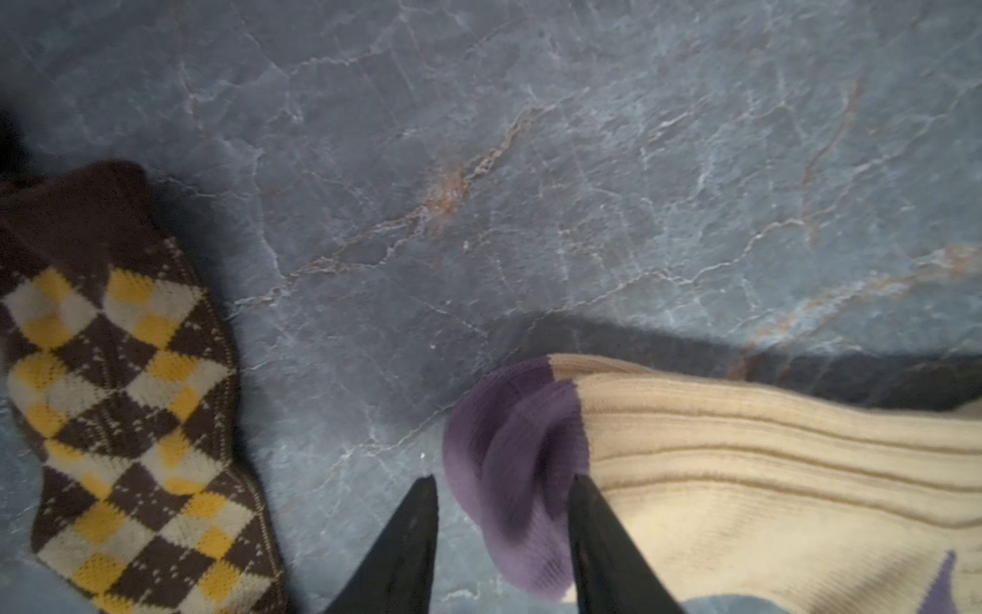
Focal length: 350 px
Moving the tan sock at x=793, y=500 only sideways to close the gap with the dark-brown argyle sock at x=151, y=523, does it go right or left? Answer: left
Measured horizontally, which side edge of the photo is a longer distance from the dark-brown argyle sock at x=151, y=523: right or left? Answer: right
